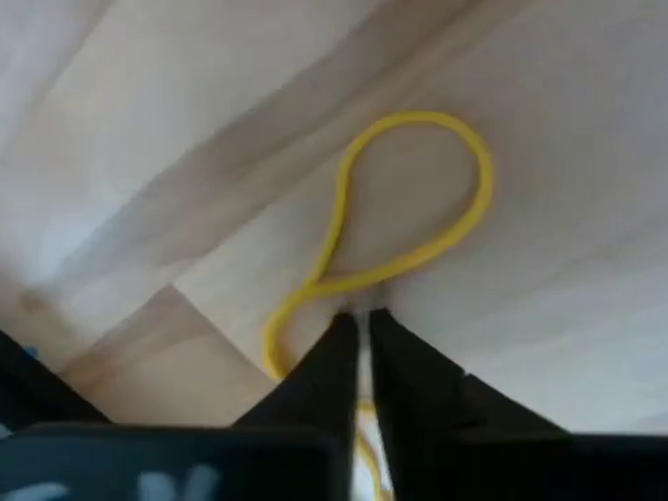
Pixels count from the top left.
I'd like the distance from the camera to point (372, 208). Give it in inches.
Its depth is about 3.5 inches.

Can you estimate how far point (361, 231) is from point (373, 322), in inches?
0.8 inches

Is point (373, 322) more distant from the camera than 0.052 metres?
yes

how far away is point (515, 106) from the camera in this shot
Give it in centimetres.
Looks like 7.7 centimetres.

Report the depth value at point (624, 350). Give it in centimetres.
9.7 centimetres.

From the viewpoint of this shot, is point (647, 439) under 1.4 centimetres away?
no

